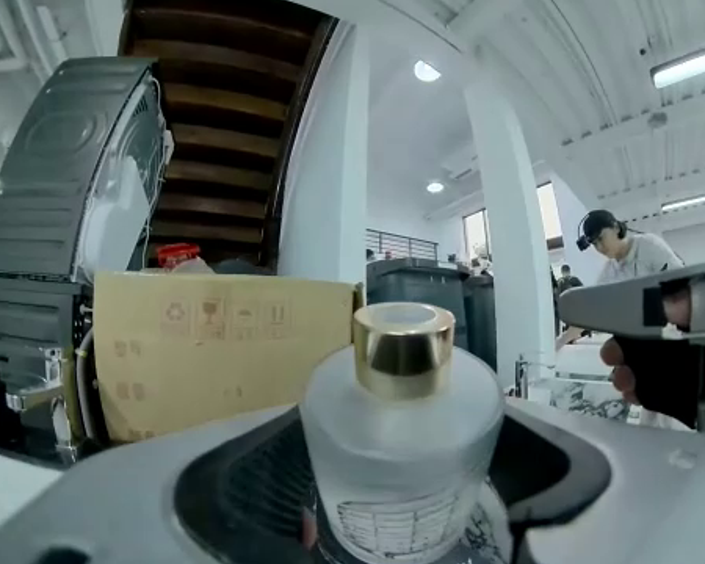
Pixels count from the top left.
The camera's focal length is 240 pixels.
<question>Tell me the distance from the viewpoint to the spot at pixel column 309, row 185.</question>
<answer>1.27 m</answer>
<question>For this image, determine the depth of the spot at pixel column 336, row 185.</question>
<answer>0.83 m</answer>
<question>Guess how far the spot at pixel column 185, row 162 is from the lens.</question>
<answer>1.51 m</answer>
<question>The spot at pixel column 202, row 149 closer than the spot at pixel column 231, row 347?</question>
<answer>nope</answer>
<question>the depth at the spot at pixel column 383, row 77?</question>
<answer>3.49 m</answer>
